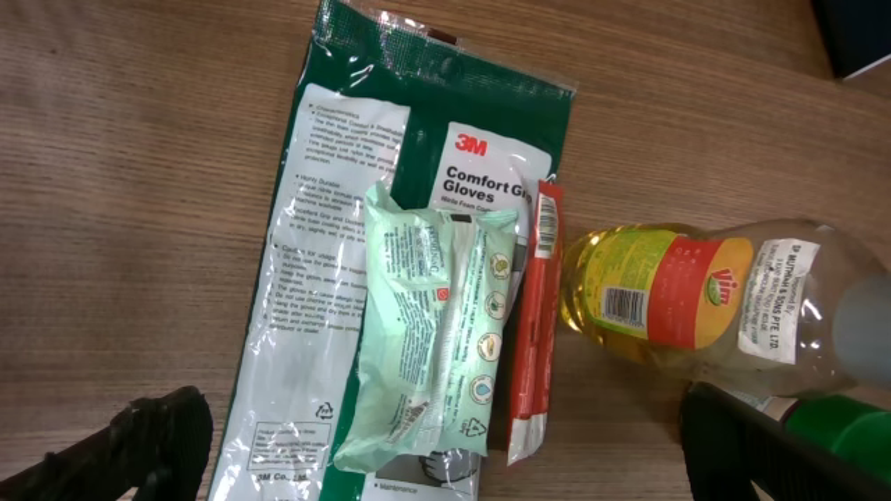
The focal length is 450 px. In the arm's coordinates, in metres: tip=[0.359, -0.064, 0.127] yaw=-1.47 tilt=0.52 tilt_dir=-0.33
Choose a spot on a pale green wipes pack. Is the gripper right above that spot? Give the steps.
Pale green wipes pack: pixel (433, 334)
Spot straight below the gripper: (390, 331)
Gap right in the image ≈ 0.017 m
Gap up in the image ≈ -0.001 m
Image right, in the arm's axes = (cos(yaw), sin(yaw)) = (cos(-1.47), sin(-1.47)) = (0.101, -0.995)
Image up, in the arm's axes = (-sin(yaw), cos(yaw)) = (0.995, 0.101)
Move = gap right × image right + gap up × image up = 0.017 × (0.101, -0.995) + (-0.001) × (0.995, 0.101) = (0.001, -0.017) m
Goal = tip + move = (0.359, -0.064) + (0.001, -0.017) = (0.360, -0.081) m
Distance to move = √(0.001² + (-0.017)²) = 0.017 m
Lined up (within 0.02 m)? 0.017 < 0.02, so yes
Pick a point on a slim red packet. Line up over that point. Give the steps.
Slim red packet: pixel (531, 334)
Spot straight below the gripper: (390, 331)
Gap right in the image ≈ 0.074 m
Gap up in the image ≈ -0.007 m
Image right, in the arm's axes = (cos(yaw), sin(yaw)) = (cos(-1.47), sin(-1.47)) = (0.101, -0.995)
Image up, in the arm's axes = (-sin(yaw), cos(yaw)) = (0.995, 0.101)
Move = gap right × image right + gap up × image up = 0.074 × (0.101, -0.995) + (-0.007) × (0.995, 0.101) = (0.001, -0.074) m
Goal = tip + move = (0.359, -0.064) + (0.001, -0.074) = (0.360, -0.138) m
Distance to move = √(0.001² + (-0.074)²) = 0.074 m
Lined up before the move (within 0.02 m)? 0.074 ≥ 0.02, so no
